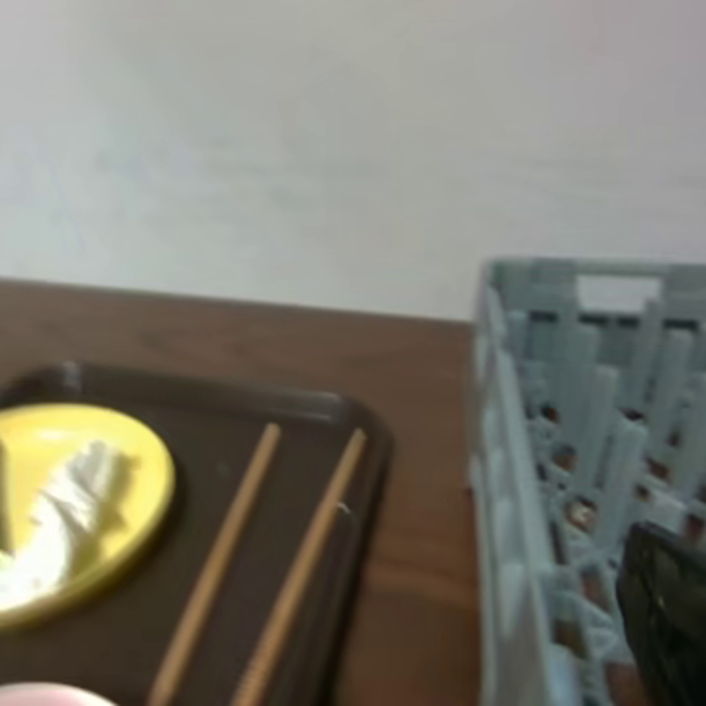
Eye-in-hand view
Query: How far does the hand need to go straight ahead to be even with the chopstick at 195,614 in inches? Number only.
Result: 6.2
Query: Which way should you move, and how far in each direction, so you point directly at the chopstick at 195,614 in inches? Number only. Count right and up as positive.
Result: [-1.9, -7.0]
